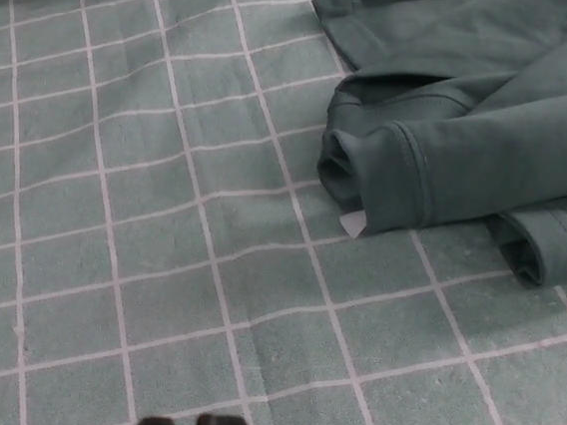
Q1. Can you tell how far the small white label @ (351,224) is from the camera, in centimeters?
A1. 42.6

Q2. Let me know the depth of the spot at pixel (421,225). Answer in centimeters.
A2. 42.3

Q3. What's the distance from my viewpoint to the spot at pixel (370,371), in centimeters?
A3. 38.6

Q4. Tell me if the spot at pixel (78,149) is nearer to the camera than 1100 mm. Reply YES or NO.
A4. YES.

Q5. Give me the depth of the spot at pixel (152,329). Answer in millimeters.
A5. 407

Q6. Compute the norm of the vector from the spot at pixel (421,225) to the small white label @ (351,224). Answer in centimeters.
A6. 3.1

